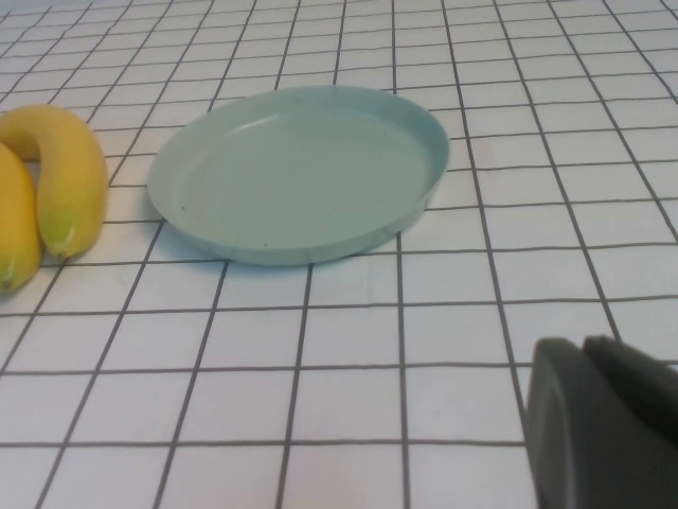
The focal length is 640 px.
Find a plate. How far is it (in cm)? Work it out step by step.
Pixel: (307, 174)
Endpoints: (148, 191), (446, 161)
Apparent span = √((446 − 148)² + (191 − 161)²) = 300 px
Physical span ≈ 18.4 cm
Distance = focal length × physical span ÷ apparent span = 640 × 18.4 ÷ 300 = 39.3 cm
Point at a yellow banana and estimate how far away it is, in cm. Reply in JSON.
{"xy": [19, 239], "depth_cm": 33.9}
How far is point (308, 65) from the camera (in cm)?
56.0
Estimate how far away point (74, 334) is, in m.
0.329
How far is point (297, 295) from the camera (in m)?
0.337
